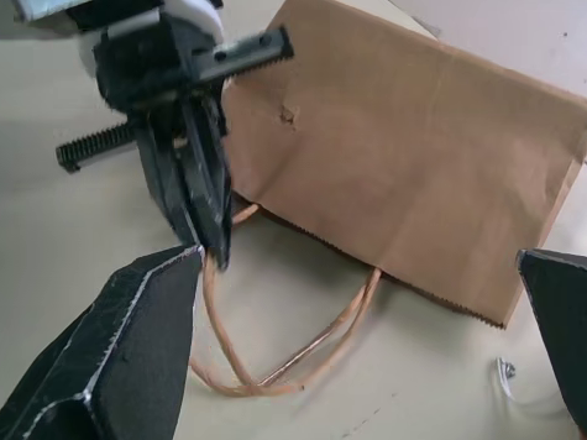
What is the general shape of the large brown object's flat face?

Its flat face is roughly rectangular.

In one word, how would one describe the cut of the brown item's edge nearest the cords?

Serrated

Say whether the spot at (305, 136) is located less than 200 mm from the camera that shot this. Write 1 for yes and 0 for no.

0

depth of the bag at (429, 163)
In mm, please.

254 mm

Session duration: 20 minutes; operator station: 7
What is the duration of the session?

The session lasts 20 minutes.

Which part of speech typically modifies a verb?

An adverb

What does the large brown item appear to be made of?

Brown paper

